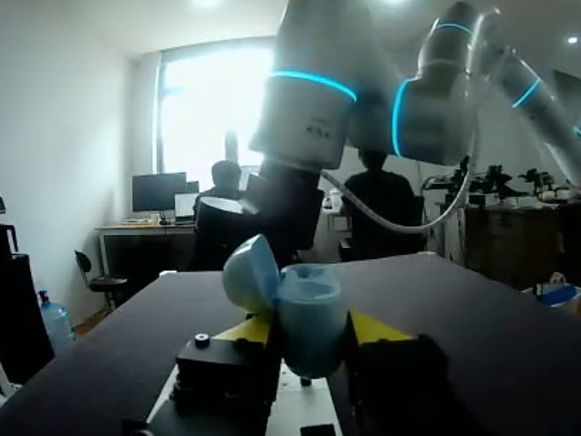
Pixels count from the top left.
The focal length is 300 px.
<question>Need depth of point (155, 147) from the camera. Tell me briefly.</question>
<answer>Its depth is about 277.2 cm.</answer>
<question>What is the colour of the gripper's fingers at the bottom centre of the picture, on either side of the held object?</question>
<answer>The visible parts of the gripper's fingers are yellow and black.</answer>
<question>At what distance from the camera does point (323, 13) appear? Tell me briefly.</question>
<answer>23.5 cm from the camera.</answer>
<question>Depth check: is point (133, 6) in front of the case at pixel (306, 318) from the camera's point of view?</question>
<answer>no</answer>
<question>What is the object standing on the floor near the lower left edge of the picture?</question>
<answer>It is a large water bottle.</answer>
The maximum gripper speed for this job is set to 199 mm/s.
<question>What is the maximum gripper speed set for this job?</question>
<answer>The maximum gripper speed is set to 199 mm/s.</answer>
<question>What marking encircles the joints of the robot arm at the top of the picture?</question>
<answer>Glowing blue bands</answer>
